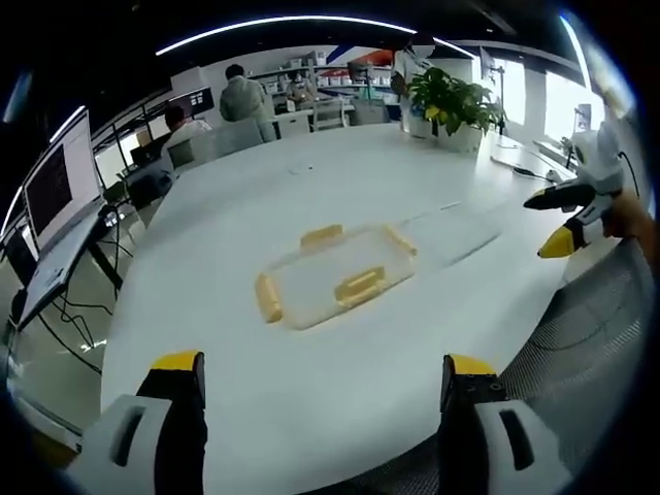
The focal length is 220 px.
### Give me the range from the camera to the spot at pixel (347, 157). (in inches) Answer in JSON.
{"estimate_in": 25.0}

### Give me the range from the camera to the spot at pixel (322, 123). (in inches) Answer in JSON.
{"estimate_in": 118.9}

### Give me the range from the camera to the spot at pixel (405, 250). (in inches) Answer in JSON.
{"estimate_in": 11.2}

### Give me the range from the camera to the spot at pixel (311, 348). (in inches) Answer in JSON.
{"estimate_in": 7.8}

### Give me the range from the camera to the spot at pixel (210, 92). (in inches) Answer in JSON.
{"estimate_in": 101.9}

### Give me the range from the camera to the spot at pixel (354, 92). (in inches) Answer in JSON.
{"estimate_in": 123.6}

